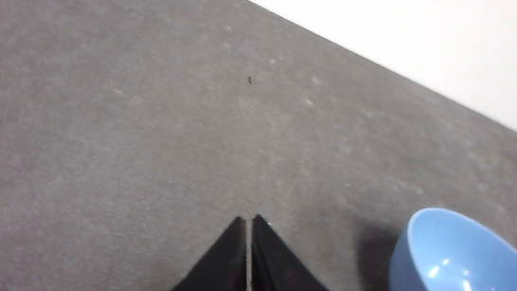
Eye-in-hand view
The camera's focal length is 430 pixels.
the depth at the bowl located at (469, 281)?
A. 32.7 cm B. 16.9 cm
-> A
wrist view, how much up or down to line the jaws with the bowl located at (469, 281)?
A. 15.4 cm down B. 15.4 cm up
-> A
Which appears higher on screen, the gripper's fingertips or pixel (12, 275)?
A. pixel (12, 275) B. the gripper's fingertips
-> B
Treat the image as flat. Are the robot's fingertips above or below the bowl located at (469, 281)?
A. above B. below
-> A
